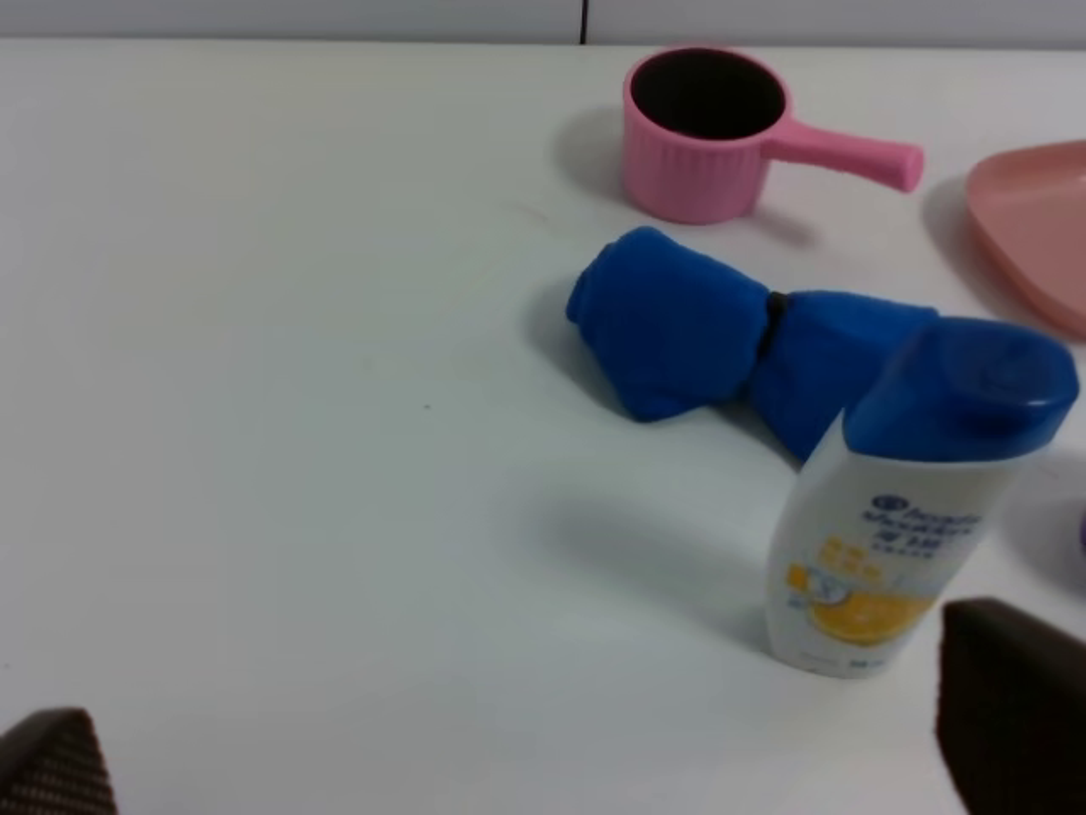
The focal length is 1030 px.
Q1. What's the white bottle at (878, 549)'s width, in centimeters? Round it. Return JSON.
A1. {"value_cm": 6}

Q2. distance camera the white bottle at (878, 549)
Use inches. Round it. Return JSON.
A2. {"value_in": 12}

